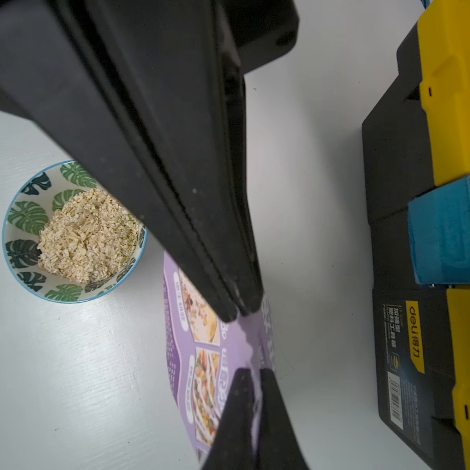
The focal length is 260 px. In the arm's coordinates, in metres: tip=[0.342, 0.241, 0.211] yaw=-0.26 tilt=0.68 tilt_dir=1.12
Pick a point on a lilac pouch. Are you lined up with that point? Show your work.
Lilac pouch: pixel (210, 346)
Spot straight below the gripper: (225, 320)
Gap right in the image ≈ -0.016 m
Gap up in the image ≈ 0.005 m (measured parallel to the ground, though from here the point appears below the landing spot)
Image right, in the arm's axes = (cos(yaw), sin(yaw)) = (cos(-0.26), sin(-0.26)) = (0.966, -0.257)
Image up, in the arm's axes = (-sin(yaw), cos(yaw)) = (0.257, 0.966)
Move = gap right * image right + gap up * image up = -0.016 * (0.966, -0.257) + 0.005 * (0.257, 0.966) = (-0.014, 0.009) m
New position = tip + move = (0.342, 0.241) + (-0.014, 0.009) = (0.328, 0.250) m
Distance to move = sqrt((-0.014)^2 + 0.009^2) = 0.017 m
Lined up (within 0.02 m)? 0.017 < 0.02, so yes
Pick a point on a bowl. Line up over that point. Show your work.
Bowl: pixel (64, 180)
Spot straight below the gripper: (225, 320)
Gap right in the image ≈ -0.162 m
Gap up in the image ≈ 0.126 m
Image right, in the arm's axes = (cos(yaw), sin(yaw)) = (cos(-0.26), sin(-0.26)) = (0.966, -0.257)
Image up, in the arm's axes = (-sin(yaw), cos(yaw)) = (0.257, 0.966)
Move = gap right * image right + gap up * image up = -0.162 * (0.966, -0.257) + 0.126 * (0.257, 0.966) = (-0.124, 0.163) m
New position = tip + move = (0.342, 0.241) + (-0.124, 0.163) = (0.218, 0.404) m
Distance to move = sqrt((-0.124)^2 + 0.163^2) = 0.205 m
Lined up before moving (within 0.02 m)? 0.205 >= 0.02, so no
